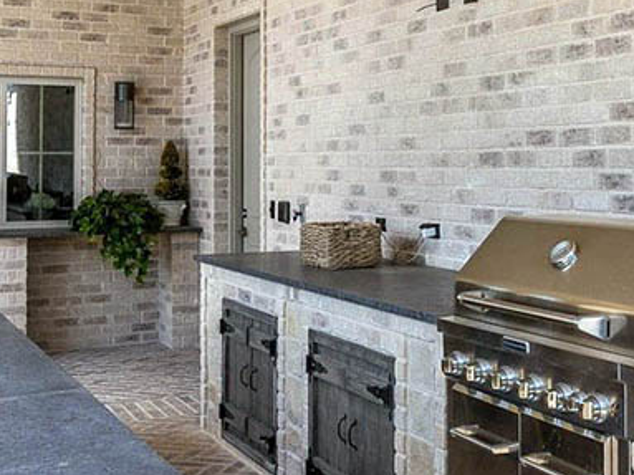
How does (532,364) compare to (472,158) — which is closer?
(532,364)

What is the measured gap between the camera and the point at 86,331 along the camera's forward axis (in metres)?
8.59

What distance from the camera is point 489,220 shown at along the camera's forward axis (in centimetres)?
446

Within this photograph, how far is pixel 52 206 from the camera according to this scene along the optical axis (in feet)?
28.0

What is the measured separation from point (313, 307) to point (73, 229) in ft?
14.0

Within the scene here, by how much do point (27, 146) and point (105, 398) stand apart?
2.58 m

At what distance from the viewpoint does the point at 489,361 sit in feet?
9.84

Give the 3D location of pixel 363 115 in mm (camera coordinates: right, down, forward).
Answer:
(252, -653, 5593)

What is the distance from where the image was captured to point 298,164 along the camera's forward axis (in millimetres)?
6456

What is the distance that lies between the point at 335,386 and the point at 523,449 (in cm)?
145

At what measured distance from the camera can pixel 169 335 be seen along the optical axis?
857 cm

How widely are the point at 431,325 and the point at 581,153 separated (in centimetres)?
96

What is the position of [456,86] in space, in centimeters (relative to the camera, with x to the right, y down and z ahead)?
(63, -68, 471)

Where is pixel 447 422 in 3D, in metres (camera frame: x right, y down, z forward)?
(0.42, 0.60, 3.31)

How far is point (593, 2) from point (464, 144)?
104cm

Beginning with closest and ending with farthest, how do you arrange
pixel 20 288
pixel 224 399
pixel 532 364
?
pixel 532 364, pixel 224 399, pixel 20 288

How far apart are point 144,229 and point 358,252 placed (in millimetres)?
3659

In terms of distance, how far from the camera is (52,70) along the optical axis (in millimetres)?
8354

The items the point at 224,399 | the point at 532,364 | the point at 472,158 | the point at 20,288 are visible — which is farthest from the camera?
the point at 20,288

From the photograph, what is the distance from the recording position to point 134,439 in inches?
76.0

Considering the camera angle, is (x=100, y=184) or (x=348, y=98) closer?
(x=348, y=98)

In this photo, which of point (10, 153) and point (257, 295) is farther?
point (10, 153)

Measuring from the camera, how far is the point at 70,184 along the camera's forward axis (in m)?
8.57
